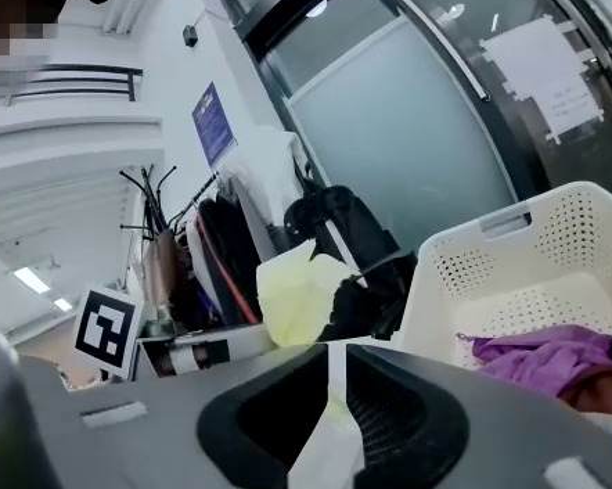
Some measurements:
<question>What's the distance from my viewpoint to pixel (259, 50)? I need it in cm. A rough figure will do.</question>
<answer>123 centimetres</answer>
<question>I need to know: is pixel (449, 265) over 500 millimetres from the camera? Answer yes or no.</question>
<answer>no</answer>
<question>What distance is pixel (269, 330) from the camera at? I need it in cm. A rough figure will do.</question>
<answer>18 centimetres</answer>
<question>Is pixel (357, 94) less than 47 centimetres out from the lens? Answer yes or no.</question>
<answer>no</answer>
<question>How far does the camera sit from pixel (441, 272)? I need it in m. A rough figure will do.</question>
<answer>0.29 metres</answer>
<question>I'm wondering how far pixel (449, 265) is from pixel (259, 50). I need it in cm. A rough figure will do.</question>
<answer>185 centimetres</answer>
